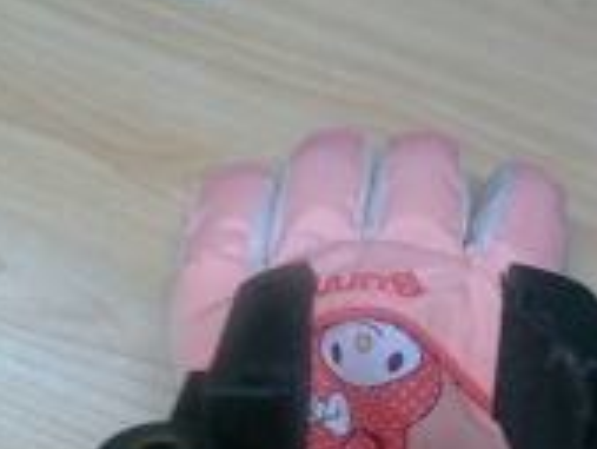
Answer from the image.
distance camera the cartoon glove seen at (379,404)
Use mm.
162 millimeters
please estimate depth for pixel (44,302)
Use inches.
8.9 inches
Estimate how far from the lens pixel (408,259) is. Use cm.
18.7 centimeters
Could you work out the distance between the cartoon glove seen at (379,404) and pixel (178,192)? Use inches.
4.7 inches
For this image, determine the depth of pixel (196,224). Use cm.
21.9 centimeters
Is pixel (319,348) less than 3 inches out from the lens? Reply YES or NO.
NO
